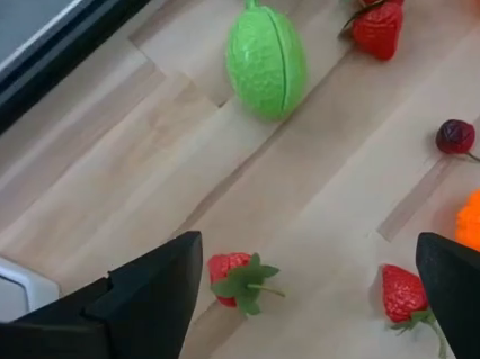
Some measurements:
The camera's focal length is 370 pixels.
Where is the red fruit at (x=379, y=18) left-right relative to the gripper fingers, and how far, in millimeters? It's 53 millimetres to the right.
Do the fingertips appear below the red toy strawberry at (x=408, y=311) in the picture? No.
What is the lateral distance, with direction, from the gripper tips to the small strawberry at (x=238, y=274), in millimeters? About 32 millimetres to the left.
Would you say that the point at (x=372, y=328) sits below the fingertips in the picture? Yes.
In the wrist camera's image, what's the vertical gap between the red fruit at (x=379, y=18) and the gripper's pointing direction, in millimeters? Go 76 millimetres up.
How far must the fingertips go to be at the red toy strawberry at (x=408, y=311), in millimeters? I'd put it at 122 millimetres.
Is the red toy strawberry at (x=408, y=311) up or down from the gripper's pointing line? Go down.
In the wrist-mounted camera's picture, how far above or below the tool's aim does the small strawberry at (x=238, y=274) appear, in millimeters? Go 60 millimetres down.
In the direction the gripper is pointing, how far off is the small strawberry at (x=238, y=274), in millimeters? The small strawberry at (x=238, y=274): 76 millimetres.
